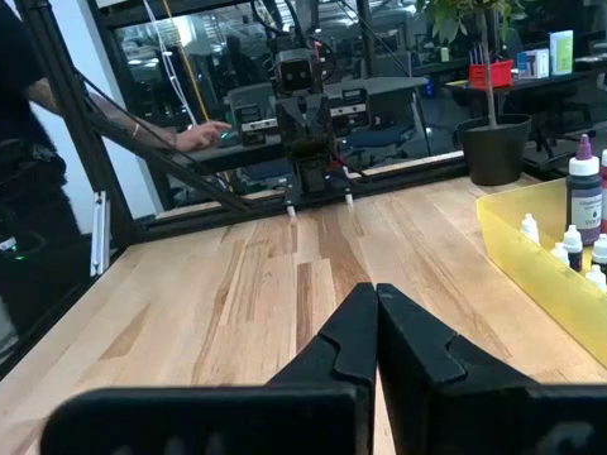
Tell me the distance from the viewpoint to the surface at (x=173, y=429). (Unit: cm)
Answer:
~3.6 cm
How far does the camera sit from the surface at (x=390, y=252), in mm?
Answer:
~535 mm
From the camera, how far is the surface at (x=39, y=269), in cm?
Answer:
~79.4 cm
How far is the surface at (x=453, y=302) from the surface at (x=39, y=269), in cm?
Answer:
~74.9 cm
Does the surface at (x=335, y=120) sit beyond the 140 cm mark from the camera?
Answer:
no
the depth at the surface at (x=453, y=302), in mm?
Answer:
~398 mm
